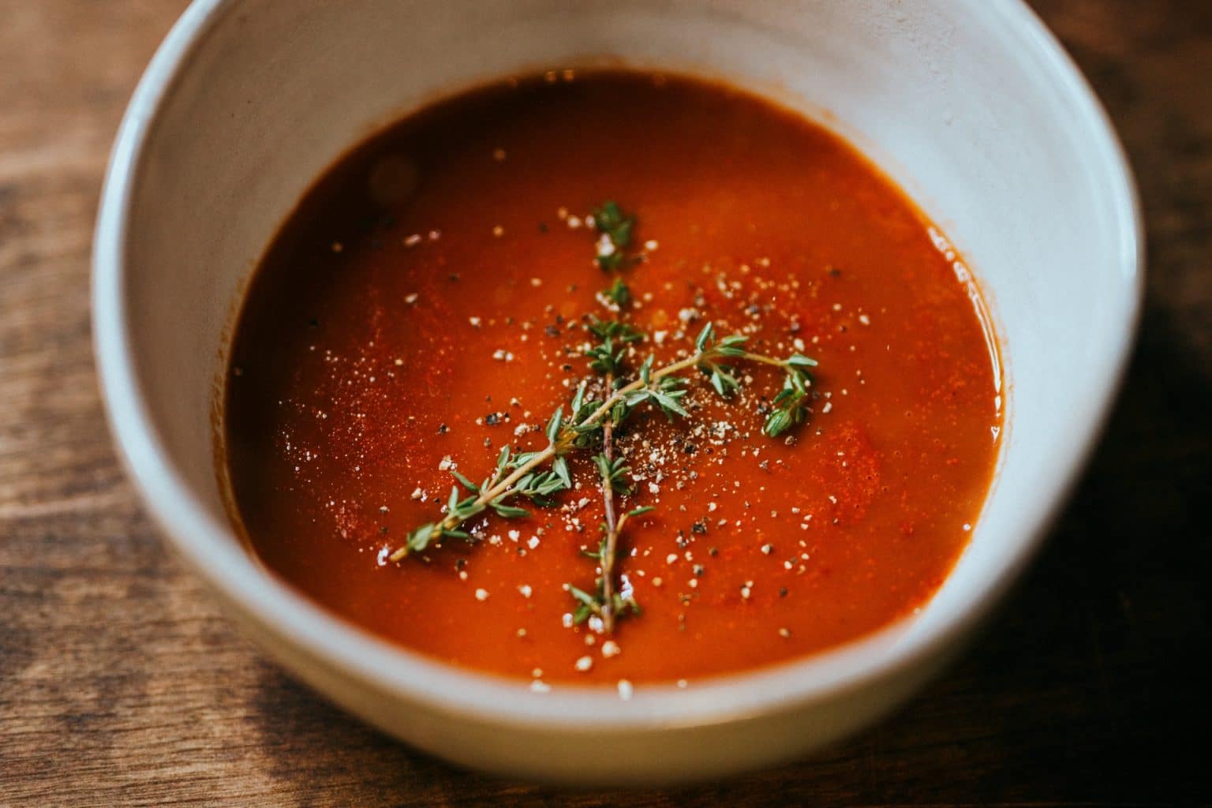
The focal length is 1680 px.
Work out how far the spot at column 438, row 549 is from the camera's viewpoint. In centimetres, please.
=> 21.8cm
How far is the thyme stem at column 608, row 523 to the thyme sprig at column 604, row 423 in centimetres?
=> 1.5cm
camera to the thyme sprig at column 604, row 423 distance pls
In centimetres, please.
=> 22.4cm
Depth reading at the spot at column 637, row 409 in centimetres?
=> 22.9cm
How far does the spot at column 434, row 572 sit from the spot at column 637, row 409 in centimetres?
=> 3.6cm
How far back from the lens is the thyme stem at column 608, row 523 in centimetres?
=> 21.6cm
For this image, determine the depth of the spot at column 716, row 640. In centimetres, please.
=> 21.2cm
